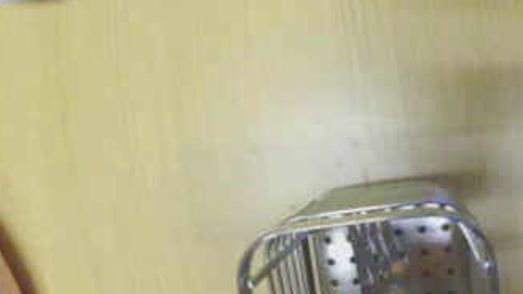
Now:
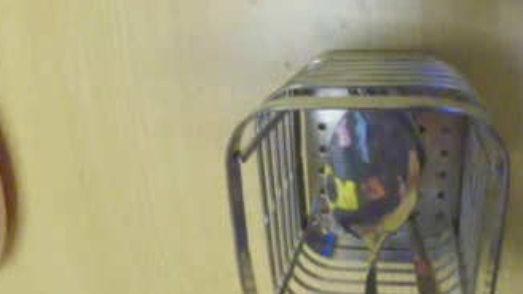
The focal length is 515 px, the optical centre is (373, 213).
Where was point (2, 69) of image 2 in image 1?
[26, 219]
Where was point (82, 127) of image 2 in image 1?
[108, 275]
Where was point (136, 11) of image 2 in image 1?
[148, 164]
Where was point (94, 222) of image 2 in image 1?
out of view
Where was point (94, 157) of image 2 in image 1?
out of view
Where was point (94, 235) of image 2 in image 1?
out of view
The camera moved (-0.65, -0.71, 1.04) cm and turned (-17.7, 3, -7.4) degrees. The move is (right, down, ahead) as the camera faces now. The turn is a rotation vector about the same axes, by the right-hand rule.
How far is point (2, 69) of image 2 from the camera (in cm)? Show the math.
Match in image 1: (26, 219)
Lens distortion: too large to triangulate
Depth ≈ 22.4 cm
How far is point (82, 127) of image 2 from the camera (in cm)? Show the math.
Match in image 1: (108, 275)
Lens distortion: too large to triangulate
Depth ≈ 24.1 cm
